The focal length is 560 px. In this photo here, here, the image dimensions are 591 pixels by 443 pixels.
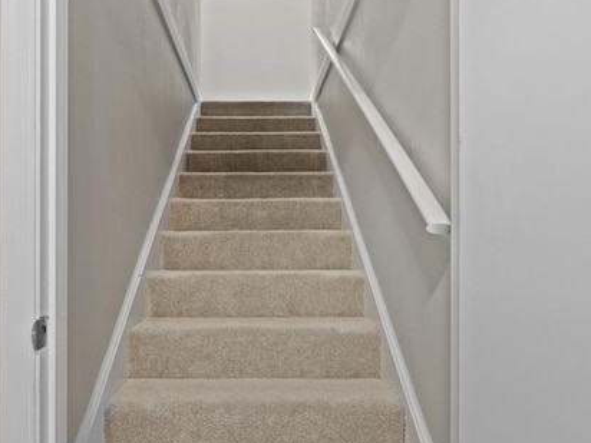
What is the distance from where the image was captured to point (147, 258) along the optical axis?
2.02 meters

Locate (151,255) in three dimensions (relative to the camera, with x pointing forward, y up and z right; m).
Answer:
(2.10, -0.13, -0.56)

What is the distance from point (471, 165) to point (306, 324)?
0.92 metres

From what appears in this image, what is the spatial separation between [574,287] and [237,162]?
2504 millimetres

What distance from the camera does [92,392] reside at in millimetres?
1358

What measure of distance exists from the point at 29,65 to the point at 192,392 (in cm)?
104

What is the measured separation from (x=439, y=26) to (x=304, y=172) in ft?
5.73

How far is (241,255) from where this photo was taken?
230 cm

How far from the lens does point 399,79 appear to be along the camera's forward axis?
64.1 inches

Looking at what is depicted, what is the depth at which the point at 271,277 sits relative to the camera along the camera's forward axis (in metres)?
2.03

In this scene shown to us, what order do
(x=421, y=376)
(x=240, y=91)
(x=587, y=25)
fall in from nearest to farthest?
(x=587, y=25) < (x=421, y=376) < (x=240, y=91)

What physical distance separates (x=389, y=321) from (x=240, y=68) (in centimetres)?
403

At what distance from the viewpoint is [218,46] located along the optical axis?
521cm

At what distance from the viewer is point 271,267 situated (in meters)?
2.31

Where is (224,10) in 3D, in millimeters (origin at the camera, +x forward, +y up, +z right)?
(5249, 1996, -677)

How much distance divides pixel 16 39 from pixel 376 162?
132 cm

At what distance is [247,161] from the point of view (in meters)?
3.18

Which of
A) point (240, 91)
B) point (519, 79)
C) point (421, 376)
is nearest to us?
point (519, 79)

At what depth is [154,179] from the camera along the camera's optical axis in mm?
2228

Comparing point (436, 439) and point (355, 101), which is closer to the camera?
point (436, 439)

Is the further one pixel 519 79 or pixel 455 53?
pixel 455 53

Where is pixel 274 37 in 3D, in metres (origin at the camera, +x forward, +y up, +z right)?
(5.28, 1.74, -0.20)

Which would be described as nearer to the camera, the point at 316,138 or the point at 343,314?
the point at 343,314
